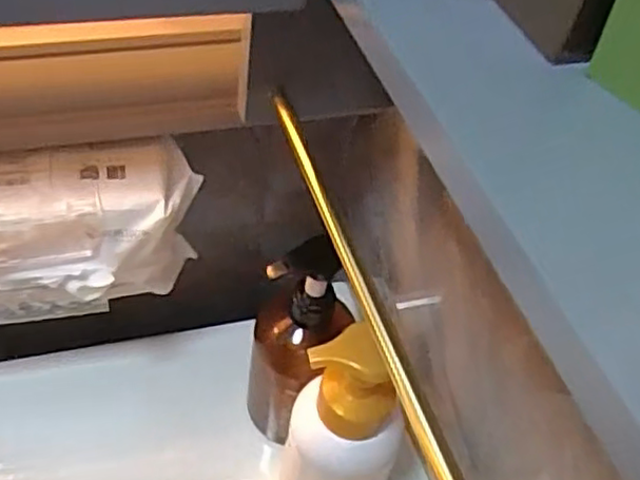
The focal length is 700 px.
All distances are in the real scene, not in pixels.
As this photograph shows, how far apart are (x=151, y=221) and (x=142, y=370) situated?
19.5 centimetres

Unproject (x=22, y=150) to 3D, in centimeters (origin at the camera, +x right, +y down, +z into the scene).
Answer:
(-20.1, -6.1, 45.3)

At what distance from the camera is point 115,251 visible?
46.5cm

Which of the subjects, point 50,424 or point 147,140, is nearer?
point 147,140

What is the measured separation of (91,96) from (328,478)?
0.293m

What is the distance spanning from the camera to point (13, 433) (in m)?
0.575

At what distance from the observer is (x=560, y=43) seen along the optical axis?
26.8cm

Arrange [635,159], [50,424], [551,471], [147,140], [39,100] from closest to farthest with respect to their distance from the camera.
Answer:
[635,159], [551,471], [39,100], [147,140], [50,424]

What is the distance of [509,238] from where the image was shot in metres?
0.214

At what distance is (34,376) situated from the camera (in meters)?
0.580

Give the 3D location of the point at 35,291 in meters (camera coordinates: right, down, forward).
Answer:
(-0.201, 0.037, 0.475)

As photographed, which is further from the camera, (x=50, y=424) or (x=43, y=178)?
(x=50, y=424)

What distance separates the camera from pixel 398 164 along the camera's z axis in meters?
0.506

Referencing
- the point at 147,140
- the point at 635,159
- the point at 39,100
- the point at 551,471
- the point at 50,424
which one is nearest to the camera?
the point at 635,159

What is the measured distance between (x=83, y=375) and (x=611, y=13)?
0.497 m

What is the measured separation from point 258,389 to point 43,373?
0.193 meters

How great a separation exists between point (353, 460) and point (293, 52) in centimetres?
24.9

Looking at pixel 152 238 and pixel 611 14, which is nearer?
pixel 611 14

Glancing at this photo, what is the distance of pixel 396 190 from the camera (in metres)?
0.518

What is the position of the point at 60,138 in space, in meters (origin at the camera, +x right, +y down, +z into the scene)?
(-0.176, -0.069, 0.458)

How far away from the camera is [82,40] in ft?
1.370

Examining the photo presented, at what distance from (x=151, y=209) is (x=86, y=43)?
0.113 metres

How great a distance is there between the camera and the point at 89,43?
0.421m
